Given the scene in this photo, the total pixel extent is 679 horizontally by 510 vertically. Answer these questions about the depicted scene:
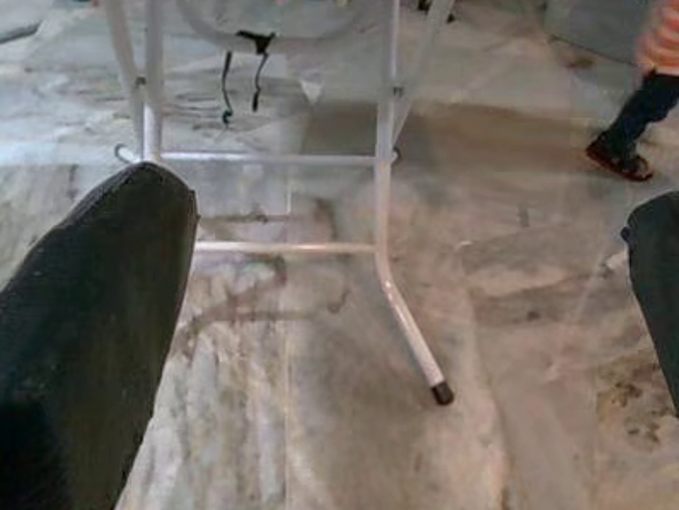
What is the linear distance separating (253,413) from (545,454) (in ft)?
1.35

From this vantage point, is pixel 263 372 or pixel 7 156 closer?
pixel 263 372

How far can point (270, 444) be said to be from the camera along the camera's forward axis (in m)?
0.96

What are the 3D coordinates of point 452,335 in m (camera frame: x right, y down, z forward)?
(0.182, 0.127, 1.117)

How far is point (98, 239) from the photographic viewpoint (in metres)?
0.08

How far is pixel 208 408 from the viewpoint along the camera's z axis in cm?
98.4

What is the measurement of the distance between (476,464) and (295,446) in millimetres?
248

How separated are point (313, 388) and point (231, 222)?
36.8cm

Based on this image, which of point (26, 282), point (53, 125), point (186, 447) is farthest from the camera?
point (53, 125)

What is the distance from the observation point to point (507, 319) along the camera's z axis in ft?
3.77

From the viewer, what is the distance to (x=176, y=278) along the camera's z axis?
0.10 m

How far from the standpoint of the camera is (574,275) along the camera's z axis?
1235 millimetres

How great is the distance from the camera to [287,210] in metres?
1.28

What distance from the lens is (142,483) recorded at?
2.954ft

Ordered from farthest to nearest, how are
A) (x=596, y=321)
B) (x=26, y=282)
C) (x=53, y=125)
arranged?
(x=53, y=125)
(x=596, y=321)
(x=26, y=282)

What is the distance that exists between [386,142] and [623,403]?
0.54m

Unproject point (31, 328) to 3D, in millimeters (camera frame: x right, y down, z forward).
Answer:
(-28, 6, 63)

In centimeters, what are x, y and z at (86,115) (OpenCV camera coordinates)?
(-52.7, -29.1, 142.2)

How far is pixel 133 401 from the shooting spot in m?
0.08

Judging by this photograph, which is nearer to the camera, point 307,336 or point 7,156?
point 307,336

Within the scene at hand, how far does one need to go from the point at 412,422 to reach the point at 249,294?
33.1 centimetres

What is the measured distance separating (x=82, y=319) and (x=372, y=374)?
3.287 ft
